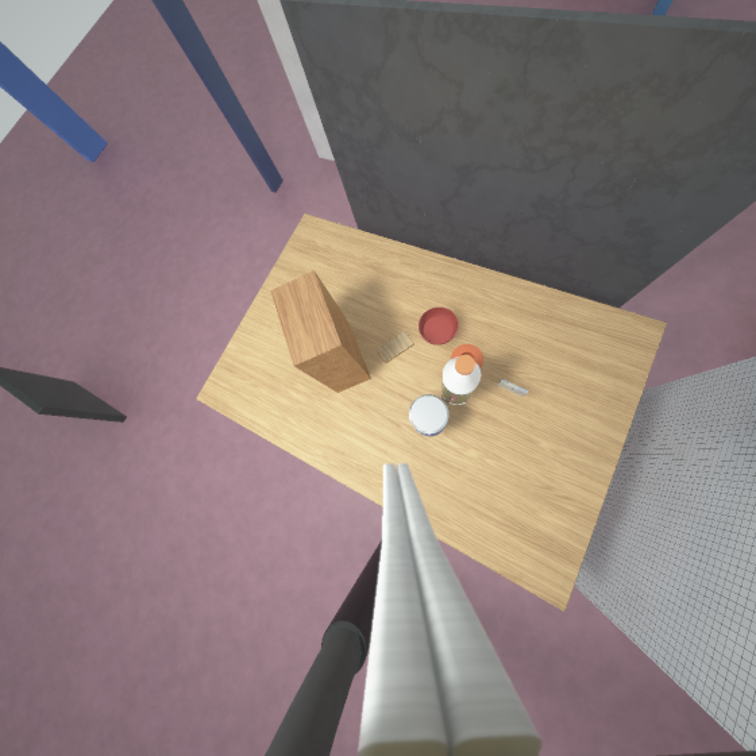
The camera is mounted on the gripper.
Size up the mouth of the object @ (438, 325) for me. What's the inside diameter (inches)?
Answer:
3
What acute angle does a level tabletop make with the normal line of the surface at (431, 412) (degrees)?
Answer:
90
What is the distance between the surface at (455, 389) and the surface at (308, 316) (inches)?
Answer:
11
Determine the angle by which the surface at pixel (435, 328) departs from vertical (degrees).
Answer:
90
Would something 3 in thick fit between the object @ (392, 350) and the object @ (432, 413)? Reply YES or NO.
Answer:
YES
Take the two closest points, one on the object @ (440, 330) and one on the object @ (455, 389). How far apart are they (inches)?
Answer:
3
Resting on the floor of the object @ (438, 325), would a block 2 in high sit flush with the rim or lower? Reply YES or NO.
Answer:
NO
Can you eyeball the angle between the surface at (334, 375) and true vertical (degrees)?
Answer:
0
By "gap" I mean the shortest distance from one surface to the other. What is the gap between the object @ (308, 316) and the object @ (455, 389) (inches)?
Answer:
6
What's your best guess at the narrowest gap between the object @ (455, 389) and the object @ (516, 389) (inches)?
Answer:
2
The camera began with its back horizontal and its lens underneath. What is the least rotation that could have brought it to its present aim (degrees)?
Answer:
18
